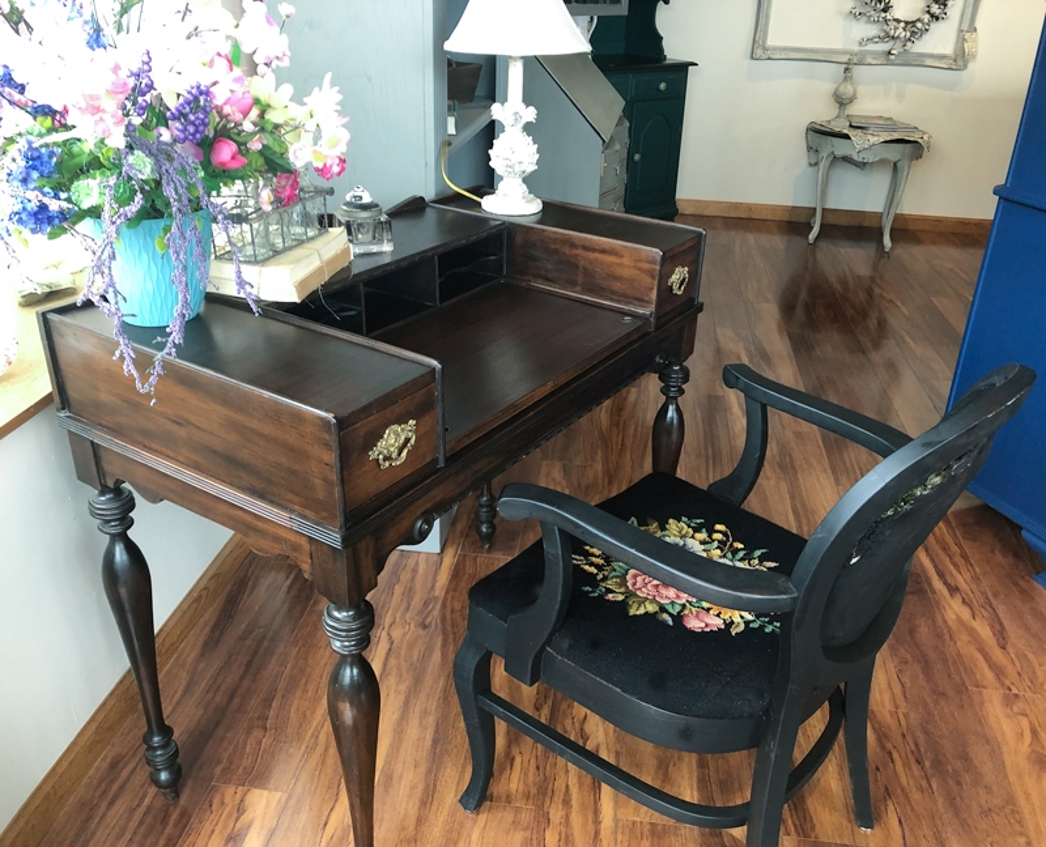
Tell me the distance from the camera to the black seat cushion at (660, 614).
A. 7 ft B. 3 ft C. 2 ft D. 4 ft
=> A. 7 ft
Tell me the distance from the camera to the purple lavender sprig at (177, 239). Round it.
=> 6 ft
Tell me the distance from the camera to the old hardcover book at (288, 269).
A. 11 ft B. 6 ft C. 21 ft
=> B. 6 ft
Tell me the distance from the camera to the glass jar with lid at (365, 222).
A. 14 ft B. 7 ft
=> B. 7 ft
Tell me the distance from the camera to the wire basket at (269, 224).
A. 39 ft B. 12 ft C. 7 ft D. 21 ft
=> C. 7 ft
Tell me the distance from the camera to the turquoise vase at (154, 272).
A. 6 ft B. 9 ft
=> A. 6 ft
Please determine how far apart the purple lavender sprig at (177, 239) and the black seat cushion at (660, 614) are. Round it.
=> 3 ft
